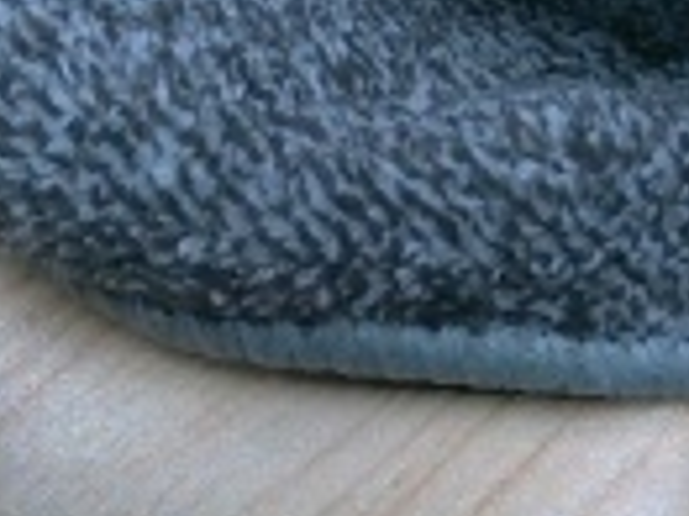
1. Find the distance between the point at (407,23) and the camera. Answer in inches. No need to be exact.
Approximately 4 in
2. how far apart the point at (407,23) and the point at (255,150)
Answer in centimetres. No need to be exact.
Approximately 2 cm
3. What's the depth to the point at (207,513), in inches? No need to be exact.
Approximately 4 in
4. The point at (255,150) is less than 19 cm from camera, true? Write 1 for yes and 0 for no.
1
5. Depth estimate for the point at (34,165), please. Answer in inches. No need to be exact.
Approximately 4 in
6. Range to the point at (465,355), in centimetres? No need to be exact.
Approximately 10 cm
